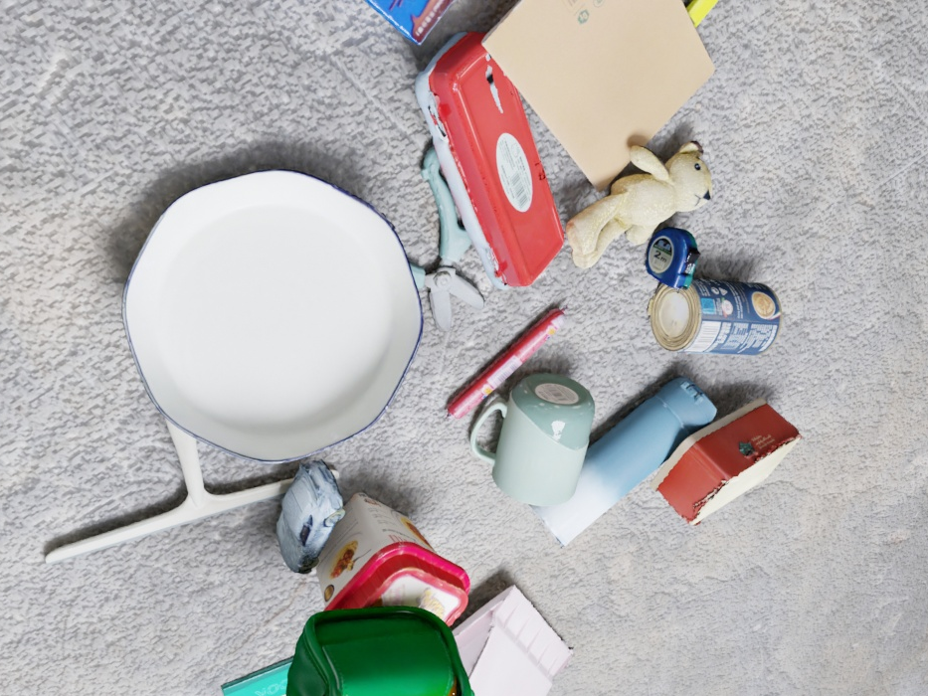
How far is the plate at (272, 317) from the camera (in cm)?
65.9
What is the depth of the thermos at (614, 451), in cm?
95.5
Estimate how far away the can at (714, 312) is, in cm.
90.4
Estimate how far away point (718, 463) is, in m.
0.94
